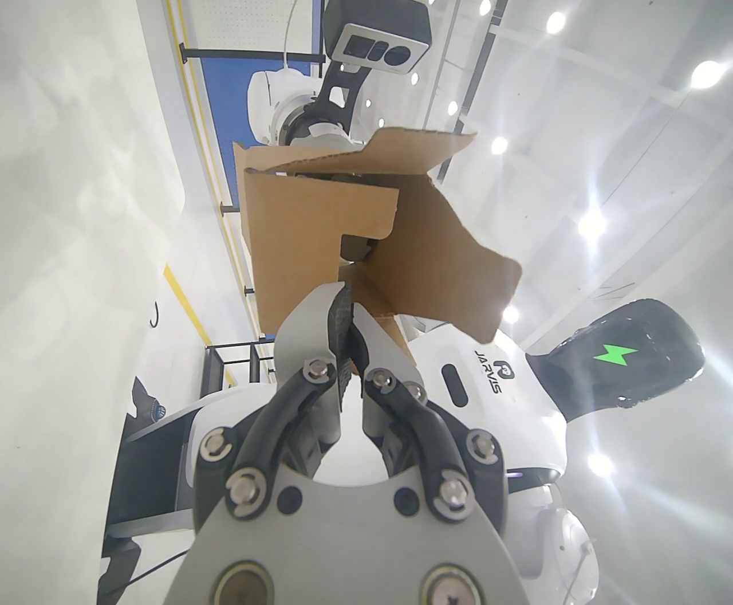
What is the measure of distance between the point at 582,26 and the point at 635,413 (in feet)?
13.52

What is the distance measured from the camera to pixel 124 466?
1.945ft

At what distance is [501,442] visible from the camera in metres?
0.37

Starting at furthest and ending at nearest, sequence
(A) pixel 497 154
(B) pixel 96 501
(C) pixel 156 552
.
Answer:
(A) pixel 497 154, (C) pixel 156 552, (B) pixel 96 501

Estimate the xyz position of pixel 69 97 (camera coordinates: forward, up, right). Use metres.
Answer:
(0.230, 0.201, -0.268)

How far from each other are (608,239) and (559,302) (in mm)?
1006

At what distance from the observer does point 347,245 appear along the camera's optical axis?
189 mm

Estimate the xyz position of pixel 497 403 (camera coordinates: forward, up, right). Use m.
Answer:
(0.386, -0.137, 0.211)

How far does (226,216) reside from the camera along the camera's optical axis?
3293 millimetres

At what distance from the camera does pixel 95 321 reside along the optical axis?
27.5 cm

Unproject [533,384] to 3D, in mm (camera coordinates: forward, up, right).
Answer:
(423, -121, 289)

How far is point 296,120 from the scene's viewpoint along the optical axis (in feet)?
0.81

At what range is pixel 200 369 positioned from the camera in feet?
7.12

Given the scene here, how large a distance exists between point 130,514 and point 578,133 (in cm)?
472.0

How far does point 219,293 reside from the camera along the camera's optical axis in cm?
290.9

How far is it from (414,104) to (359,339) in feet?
20.57

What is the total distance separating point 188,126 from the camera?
7.498ft

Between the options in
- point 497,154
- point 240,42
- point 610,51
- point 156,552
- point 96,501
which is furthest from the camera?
point 497,154

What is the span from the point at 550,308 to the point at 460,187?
251.4 centimetres

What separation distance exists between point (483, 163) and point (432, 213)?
16.925 feet

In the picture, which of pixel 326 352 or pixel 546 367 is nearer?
pixel 326 352

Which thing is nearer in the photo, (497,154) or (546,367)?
(546,367)

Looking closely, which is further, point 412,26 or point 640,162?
point 640,162
